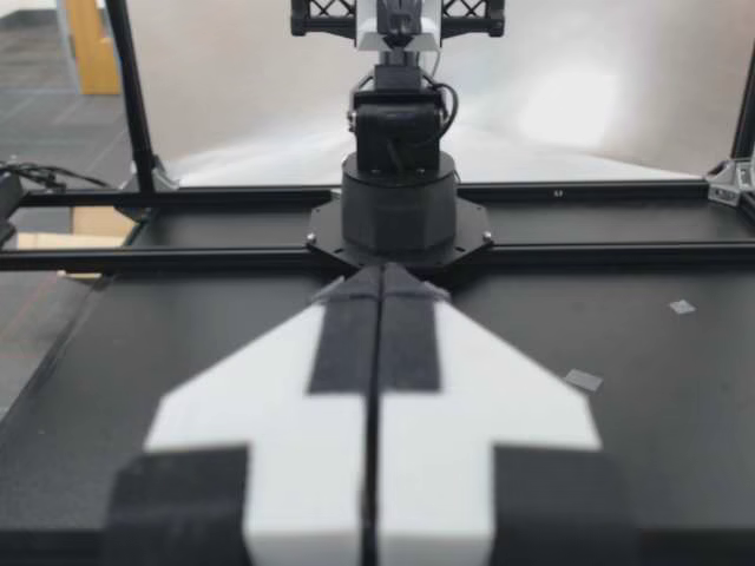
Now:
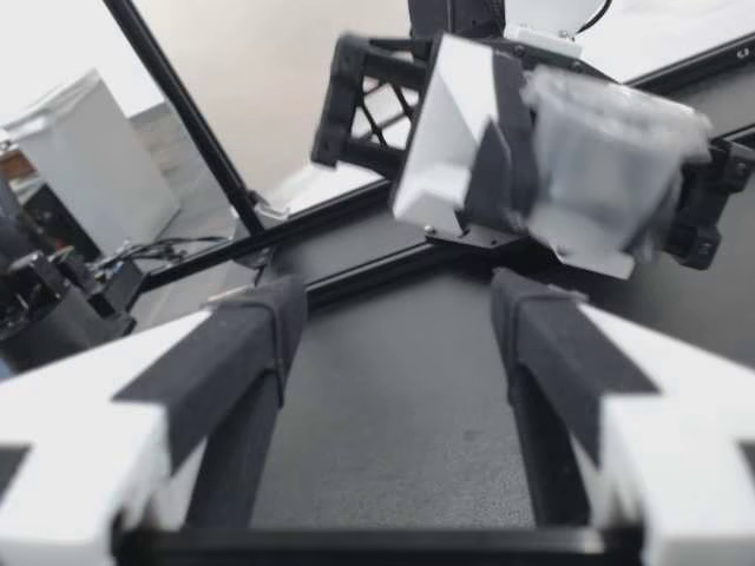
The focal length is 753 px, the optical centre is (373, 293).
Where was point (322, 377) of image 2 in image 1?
[198, 324]
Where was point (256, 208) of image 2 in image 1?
[154, 171]
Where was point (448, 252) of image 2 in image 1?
[319, 261]
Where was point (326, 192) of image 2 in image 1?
[218, 179]
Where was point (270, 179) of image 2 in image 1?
[173, 151]
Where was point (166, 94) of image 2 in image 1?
[119, 50]
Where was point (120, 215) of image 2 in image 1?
out of view
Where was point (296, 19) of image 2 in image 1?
[248, 34]
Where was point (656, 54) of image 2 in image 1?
[500, 170]
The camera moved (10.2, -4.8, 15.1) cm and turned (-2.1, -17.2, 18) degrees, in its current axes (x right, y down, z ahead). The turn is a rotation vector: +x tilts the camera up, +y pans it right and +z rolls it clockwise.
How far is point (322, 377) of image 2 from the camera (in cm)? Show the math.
In image 1: (198, 324)
Lens distortion: small
Corrected for the turn = (198, 324) rotated by (2.1, 17.2, -18) degrees = (437, 313)
Disparity in x = 437 - 322 = 115 px
Pixels from centre = 437 - 373 = 64 px
Depth = (focal length * move right - pixels from centre * move ahead) / disparity = (753 * 10.2 - 64 * 15.1) / 115 = (7680.6 - 966.4) / 115 = 6714.2 / 115 = 58.4 cm
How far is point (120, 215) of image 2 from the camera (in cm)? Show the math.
In image 1: out of view, so can't triangulate
Depth by eye: about 335.7 cm
